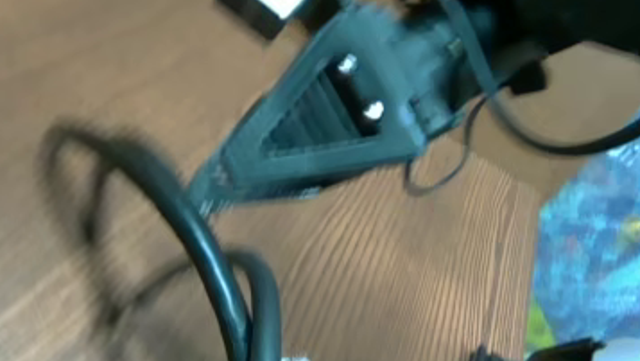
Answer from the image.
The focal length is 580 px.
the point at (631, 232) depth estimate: 37 in.
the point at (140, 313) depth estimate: 19 in.
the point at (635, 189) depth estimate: 36 in.
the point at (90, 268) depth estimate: 19 in.
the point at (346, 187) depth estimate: 29 in.
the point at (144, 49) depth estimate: 30 in.
